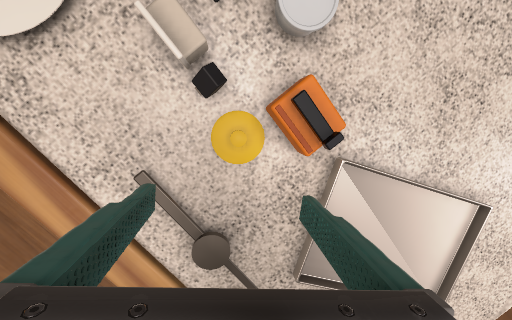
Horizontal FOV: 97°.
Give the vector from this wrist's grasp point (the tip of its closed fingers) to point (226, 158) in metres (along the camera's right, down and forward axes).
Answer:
(-0.030, -0.041, 0.197)

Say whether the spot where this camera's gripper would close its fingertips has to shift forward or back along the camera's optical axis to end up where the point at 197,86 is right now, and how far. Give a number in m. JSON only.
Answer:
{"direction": "forward", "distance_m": 0.154}

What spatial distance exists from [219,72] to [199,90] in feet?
0.140

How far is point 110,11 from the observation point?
34.4 centimetres

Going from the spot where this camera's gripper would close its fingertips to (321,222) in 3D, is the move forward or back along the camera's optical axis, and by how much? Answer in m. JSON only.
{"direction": "back", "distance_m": 0.036}

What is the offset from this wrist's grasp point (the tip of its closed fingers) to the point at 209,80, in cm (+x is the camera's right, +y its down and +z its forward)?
(-4.7, -15.6, 13.6)

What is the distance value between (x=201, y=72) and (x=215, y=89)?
1.21 inches

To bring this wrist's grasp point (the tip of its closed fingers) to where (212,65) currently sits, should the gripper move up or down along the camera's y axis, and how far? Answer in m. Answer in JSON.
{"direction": "up", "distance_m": 0.181}

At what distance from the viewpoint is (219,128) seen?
0.389 metres

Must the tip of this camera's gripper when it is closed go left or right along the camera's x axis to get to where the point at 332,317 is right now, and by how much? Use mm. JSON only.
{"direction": "right", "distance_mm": 44}

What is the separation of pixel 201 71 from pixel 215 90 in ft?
0.110

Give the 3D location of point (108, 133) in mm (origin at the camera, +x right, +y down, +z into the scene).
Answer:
(-243, -44, 376)

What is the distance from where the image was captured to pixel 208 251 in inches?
16.26

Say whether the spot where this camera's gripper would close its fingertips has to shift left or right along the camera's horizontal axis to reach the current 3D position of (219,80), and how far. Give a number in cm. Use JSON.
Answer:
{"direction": "left", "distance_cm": 3.3}

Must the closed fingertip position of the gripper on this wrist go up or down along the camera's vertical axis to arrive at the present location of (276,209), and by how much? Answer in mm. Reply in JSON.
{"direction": "down", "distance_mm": 58}

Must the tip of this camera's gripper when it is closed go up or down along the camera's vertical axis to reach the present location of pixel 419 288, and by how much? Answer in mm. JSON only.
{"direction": "down", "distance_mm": 17}

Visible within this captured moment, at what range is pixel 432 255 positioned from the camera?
505mm

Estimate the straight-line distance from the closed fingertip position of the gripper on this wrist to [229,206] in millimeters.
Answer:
230

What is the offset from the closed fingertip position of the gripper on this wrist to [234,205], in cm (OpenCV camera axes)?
(-1.8, 4.7, 22.4)

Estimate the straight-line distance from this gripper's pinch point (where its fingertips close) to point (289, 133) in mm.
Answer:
192
